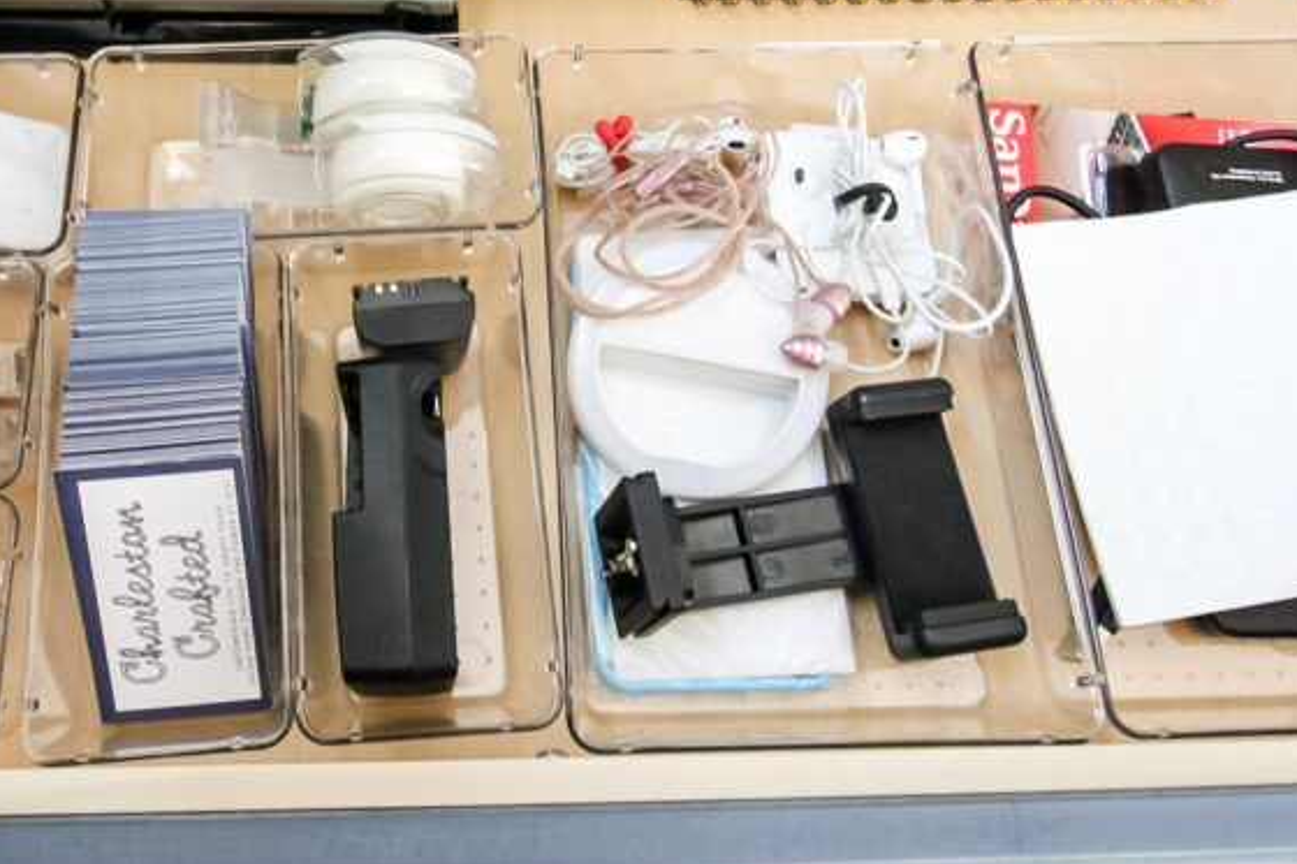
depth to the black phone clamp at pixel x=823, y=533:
50 cm
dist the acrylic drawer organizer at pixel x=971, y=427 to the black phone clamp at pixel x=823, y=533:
7 cm
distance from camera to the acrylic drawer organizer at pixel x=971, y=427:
53 cm
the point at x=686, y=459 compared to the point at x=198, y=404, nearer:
the point at x=198, y=404
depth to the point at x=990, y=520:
52 cm
